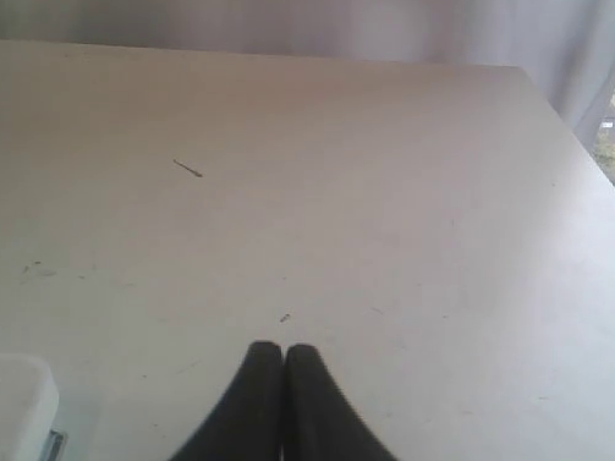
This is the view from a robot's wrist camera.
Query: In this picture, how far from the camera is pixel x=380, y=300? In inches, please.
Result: around 14 in
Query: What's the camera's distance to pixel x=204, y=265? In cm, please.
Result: around 38 cm
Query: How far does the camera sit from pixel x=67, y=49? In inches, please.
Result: around 27 in
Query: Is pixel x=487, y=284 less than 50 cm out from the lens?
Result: yes
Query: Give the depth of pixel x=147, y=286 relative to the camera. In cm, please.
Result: around 36 cm
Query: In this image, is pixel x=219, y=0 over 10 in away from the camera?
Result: yes
